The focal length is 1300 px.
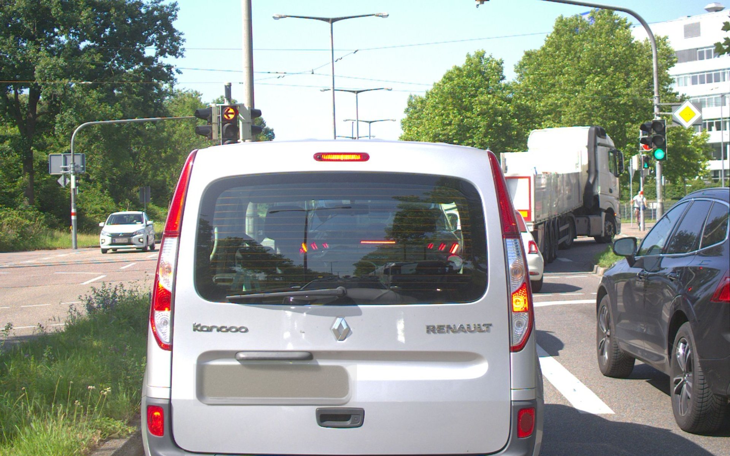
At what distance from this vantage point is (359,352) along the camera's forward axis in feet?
17.5

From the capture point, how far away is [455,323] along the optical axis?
17.5ft

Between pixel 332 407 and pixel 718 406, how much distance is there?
11.2ft

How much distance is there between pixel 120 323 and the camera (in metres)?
13.5

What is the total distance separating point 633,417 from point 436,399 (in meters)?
4.36

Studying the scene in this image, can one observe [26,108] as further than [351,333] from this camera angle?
Yes

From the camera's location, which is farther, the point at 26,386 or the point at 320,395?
the point at 26,386

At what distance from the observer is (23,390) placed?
8907mm

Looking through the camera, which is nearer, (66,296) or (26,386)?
(26,386)

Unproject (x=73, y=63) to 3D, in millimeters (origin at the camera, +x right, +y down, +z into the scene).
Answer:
(-15229, -8364, 68538)

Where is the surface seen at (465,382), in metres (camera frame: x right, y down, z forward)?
(0.43, 0.65, 5.39)

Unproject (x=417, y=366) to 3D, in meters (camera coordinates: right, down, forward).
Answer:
(0.22, 0.58, 5.32)

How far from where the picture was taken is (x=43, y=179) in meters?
73.9

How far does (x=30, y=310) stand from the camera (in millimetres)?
20618

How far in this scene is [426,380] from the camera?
537 cm

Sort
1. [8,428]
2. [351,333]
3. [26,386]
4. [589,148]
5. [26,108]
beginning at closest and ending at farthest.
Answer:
1. [351,333]
2. [8,428]
3. [26,386]
4. [589,148]
5. [26,108]

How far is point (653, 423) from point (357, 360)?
4436 millimetres

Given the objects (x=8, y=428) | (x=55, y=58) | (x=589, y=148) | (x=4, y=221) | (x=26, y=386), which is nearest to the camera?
(x=8, y=428)

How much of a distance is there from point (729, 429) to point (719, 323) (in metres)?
0.65

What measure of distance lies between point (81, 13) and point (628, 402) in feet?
206

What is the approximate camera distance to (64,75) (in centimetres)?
6725

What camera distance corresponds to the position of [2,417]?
24.2 ft

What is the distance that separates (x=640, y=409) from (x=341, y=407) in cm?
482
